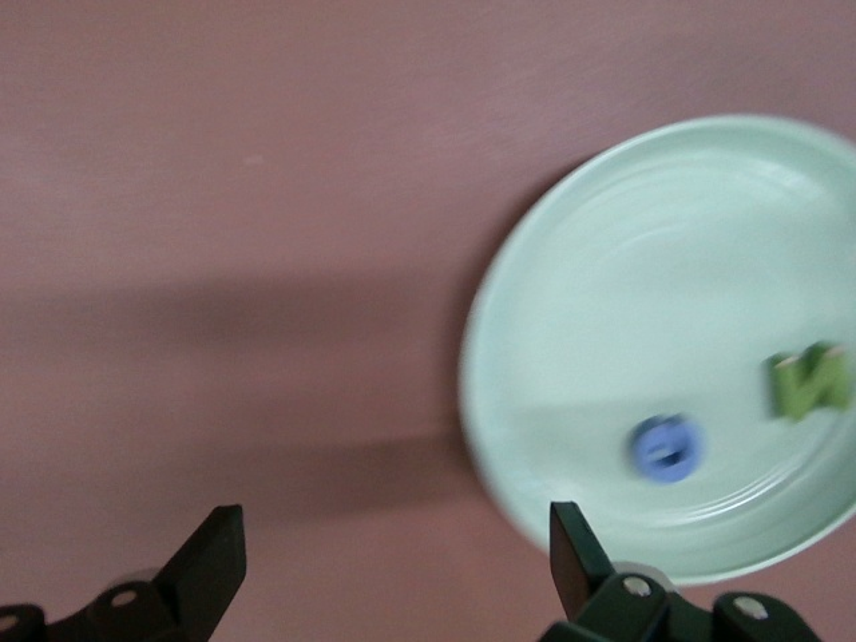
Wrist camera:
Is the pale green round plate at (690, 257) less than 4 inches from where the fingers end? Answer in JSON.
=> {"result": false}
